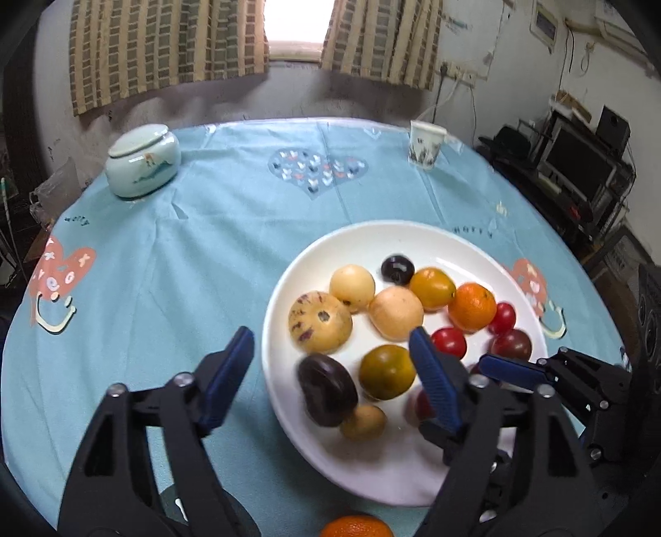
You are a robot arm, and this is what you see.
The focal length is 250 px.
[INFO] pixel x=411, y=223 camera depth (inches): 10.2
[INFO] closer to camera (pixel x=461, y=202 vs pixel x=144, y=315): pixel x=144, y=315
[INFO] pixel x=467, y=324 behind pixel x=289, y=409 (depth) (inches): 2.3
[INFO] depth to pixel x=136, y=285 (inches): 8.0
[INFO] pixel x=394, y=208 to pixel x=289, y=409 dist (inches): 11.2
[INFO] pixel x=394, y=208 observed depth (inches): 13.3
